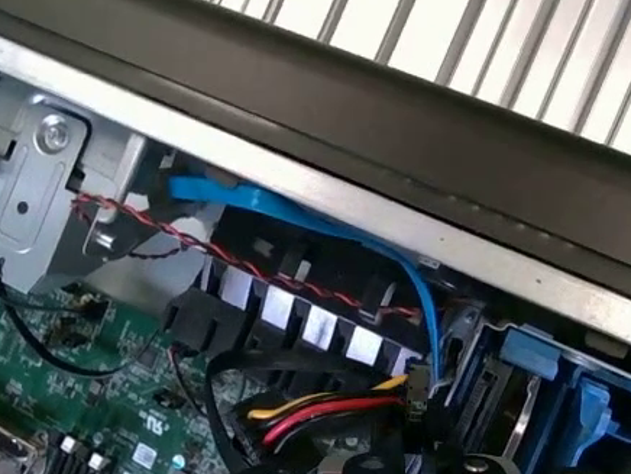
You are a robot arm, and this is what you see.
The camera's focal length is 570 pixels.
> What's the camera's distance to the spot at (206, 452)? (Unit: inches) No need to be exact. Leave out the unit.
13
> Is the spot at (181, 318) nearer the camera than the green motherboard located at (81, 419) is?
yes
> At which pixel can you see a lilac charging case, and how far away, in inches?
no lilac charging case in this image
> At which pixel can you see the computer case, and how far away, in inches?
(485, 151), 6 in
